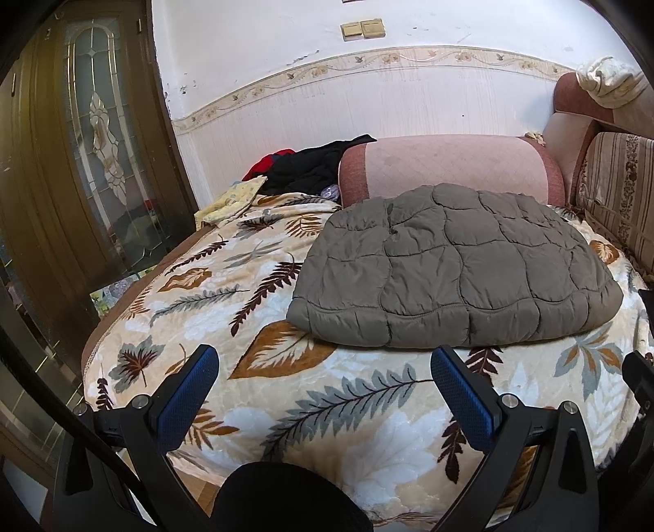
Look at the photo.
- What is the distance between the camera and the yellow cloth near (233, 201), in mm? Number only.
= 927
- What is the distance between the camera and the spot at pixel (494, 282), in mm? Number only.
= 252
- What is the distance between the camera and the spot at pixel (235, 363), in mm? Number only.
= 332
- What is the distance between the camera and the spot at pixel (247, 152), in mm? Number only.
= 1084
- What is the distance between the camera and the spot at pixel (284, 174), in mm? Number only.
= 920
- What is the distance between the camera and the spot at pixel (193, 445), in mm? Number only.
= 232
